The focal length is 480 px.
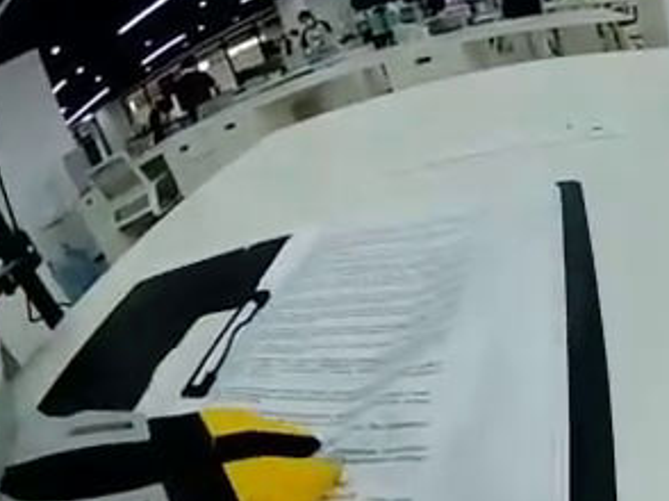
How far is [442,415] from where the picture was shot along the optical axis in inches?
6.46

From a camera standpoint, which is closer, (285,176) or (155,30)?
(285,176)

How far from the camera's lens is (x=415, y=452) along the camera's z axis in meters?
0.154

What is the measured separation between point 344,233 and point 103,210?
3.449 meters

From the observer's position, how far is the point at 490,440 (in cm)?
14.4

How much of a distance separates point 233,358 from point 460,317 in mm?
137

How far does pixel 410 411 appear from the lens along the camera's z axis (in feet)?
0.570

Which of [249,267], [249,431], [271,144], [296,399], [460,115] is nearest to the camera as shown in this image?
[249,431]

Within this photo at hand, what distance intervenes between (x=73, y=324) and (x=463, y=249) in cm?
52.4

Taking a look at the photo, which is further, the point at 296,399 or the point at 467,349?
the point at 296,399

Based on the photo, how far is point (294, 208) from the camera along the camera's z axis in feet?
1.709

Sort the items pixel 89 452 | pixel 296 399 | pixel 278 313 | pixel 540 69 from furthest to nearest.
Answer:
1. pixel 540 69
2. pixel 278 313
3. pixel 296 399
4. pixel 89 452

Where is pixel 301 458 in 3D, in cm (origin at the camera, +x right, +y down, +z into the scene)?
(-1.5, 7.9, 17.5)

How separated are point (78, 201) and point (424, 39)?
272.2cm

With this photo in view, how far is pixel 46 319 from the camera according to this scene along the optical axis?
0.690 metres

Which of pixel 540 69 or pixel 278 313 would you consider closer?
pixel 278 313

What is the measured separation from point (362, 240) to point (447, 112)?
1.353ft

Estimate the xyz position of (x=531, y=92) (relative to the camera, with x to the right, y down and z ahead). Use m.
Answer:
(0.269, -0.244, 0.640)

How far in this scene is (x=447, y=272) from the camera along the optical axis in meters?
0.257

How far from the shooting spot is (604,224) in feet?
0.851

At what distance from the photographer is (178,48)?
5875mm

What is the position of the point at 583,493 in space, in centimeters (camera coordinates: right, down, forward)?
(7.7, 7.6, 12.3)

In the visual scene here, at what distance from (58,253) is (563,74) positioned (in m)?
4.278
